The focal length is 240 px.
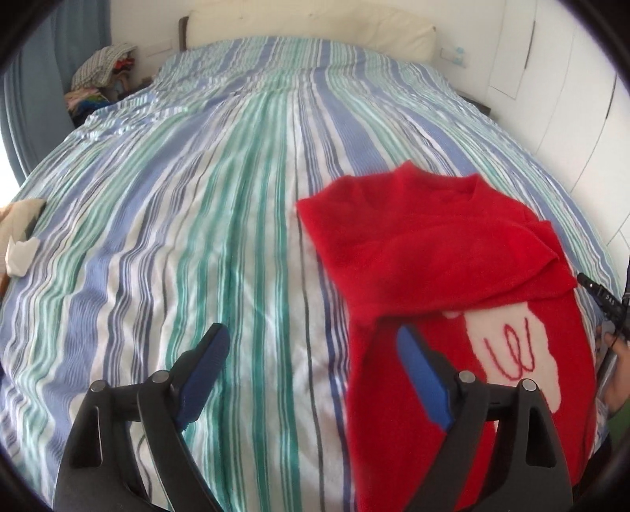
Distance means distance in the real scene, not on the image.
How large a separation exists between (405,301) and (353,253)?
0.061 m

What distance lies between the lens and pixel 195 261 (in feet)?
0.610

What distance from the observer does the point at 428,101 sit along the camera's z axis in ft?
2.181

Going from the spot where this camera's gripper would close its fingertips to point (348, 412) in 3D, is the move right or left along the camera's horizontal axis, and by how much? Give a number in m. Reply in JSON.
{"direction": "right", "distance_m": 0.022}

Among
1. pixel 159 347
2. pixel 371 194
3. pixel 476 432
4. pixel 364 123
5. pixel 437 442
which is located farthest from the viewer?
pixel 364 123

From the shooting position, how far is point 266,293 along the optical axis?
0.177 m

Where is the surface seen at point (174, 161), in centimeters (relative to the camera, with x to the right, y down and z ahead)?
(-19.9, -14.4, 28.9)

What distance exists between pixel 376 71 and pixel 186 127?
40.26 inches

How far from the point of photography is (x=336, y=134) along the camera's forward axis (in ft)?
1.142

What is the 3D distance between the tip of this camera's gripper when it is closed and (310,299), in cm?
4.7

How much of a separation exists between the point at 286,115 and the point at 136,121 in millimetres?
436

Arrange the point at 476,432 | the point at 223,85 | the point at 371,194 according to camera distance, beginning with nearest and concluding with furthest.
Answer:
the point at 476,432 < the point at 371,194 < the point at 223,85

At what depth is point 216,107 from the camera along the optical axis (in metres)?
0.446

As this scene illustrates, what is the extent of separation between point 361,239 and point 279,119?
1.044 feet

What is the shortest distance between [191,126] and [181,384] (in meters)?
0.474

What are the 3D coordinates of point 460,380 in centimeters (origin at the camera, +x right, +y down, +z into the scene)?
(5.2, 4.1, 6.6)

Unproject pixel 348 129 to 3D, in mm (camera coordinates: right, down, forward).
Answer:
(61, -222, 363)

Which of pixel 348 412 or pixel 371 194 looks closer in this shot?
pixel 348 412

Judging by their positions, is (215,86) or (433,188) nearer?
(433,188)

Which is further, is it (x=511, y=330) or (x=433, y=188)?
(x=433, y=188)

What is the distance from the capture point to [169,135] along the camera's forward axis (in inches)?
13.95

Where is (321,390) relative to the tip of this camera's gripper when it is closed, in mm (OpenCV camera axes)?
(6, 44, 4)

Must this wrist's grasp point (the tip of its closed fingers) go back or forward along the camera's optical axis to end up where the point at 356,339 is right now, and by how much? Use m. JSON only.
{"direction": "forward", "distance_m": 0.022}

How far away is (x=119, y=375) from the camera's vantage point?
0.125m

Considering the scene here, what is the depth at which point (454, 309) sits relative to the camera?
0.173m

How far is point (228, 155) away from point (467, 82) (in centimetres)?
204.4

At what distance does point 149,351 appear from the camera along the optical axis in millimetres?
139
